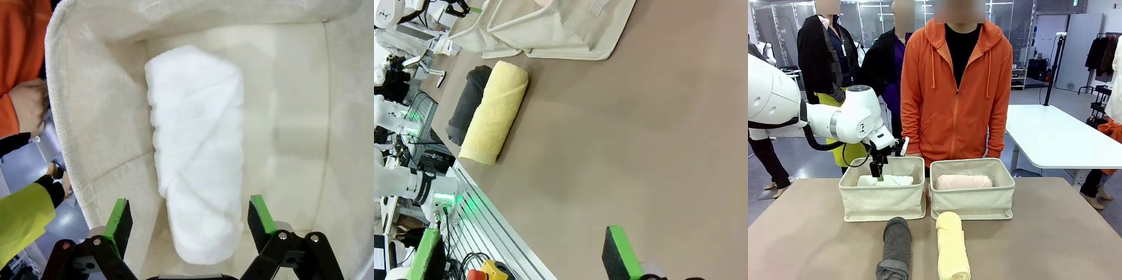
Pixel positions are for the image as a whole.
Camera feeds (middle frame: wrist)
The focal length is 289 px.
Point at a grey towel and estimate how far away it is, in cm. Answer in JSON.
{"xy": [466, 102], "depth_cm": 69.2}
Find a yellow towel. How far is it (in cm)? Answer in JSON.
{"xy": [493, 114], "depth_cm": 56.6}
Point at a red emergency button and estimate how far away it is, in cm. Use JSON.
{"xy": [485, 275], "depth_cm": 66.1}
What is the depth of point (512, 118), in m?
0.589
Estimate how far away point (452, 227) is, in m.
1.038
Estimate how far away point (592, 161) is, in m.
0.397
